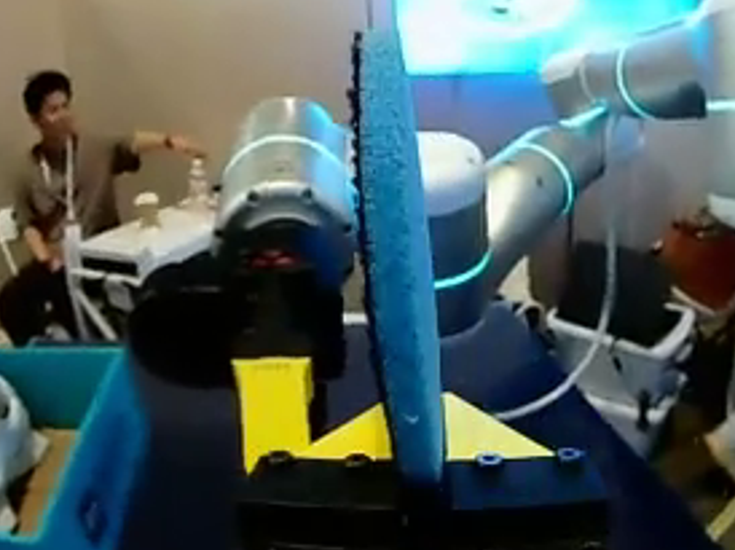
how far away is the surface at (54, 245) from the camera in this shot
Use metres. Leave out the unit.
2.03
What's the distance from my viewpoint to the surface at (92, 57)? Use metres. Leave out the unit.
2.20
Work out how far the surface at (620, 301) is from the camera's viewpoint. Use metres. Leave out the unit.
1.53
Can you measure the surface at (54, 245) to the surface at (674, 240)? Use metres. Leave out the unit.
2.28
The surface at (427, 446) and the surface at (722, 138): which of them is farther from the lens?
surface at (722, 138)
